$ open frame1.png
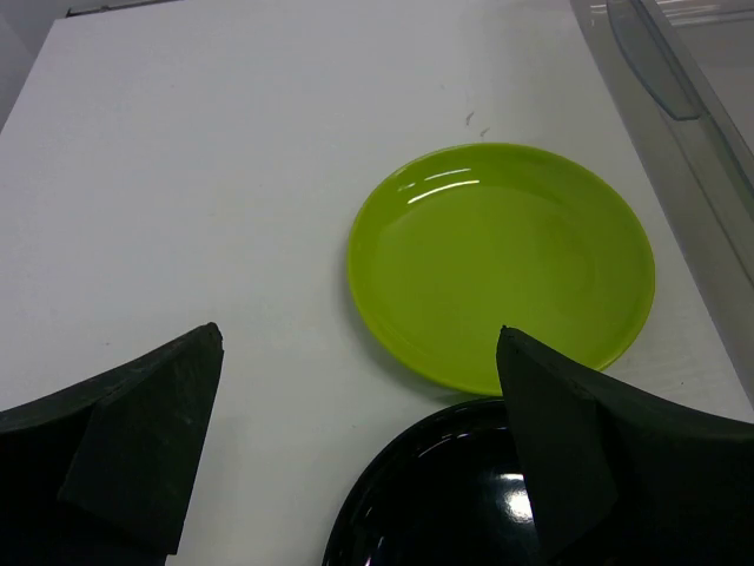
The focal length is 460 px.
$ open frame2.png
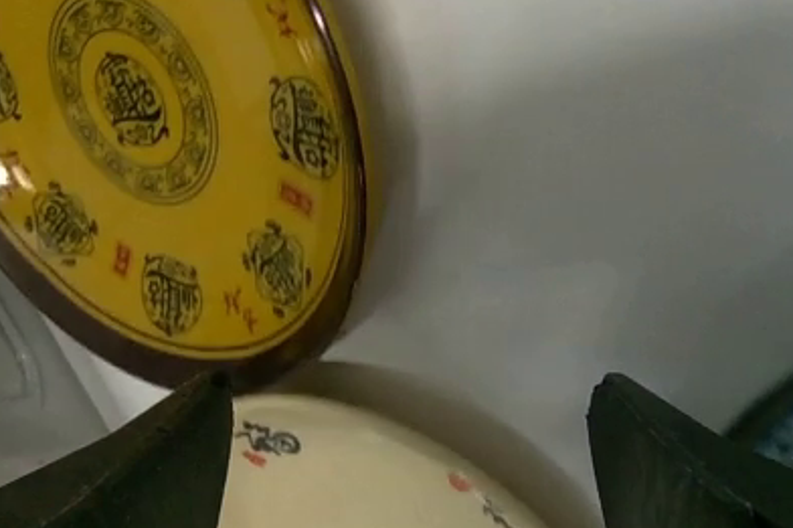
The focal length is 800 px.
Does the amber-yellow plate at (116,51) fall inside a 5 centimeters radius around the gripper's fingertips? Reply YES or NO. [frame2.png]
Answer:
NO
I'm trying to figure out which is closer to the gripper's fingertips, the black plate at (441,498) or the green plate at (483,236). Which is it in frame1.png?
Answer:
black plate
